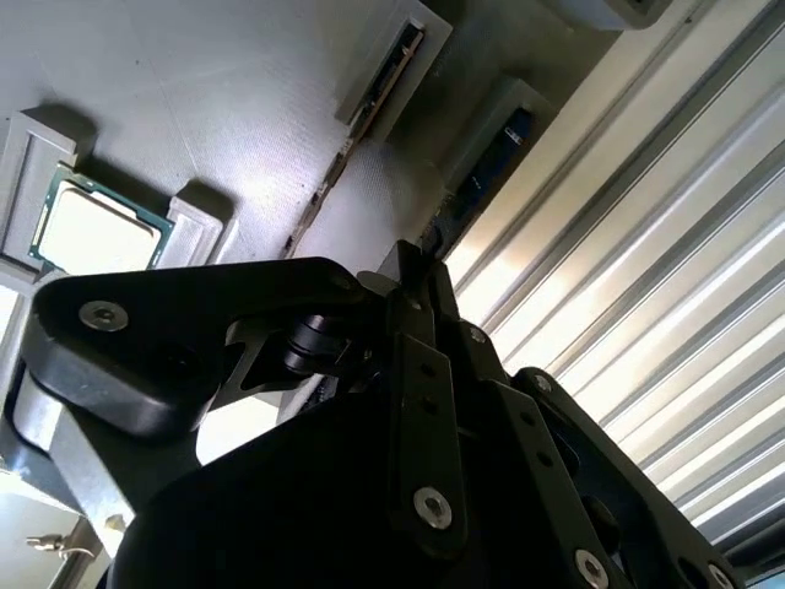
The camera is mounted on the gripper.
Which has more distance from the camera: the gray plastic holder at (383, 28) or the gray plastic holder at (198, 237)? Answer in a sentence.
The gray plastic holder at (198, 237) is more distant.

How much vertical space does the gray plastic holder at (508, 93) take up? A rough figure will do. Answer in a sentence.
It's 24 mm tall.

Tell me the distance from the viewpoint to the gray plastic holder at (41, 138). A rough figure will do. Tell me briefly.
142 mm or so.

